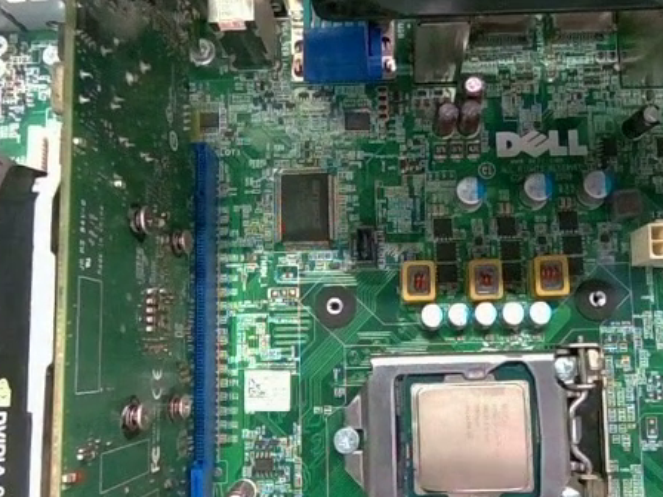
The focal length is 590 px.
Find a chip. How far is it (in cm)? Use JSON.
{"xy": [302, 190], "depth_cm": 17.1}
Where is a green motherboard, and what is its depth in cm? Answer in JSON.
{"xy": [382, 234], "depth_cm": 17.1}
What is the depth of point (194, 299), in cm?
15.9
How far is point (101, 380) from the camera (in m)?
0.109
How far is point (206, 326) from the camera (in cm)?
16.1
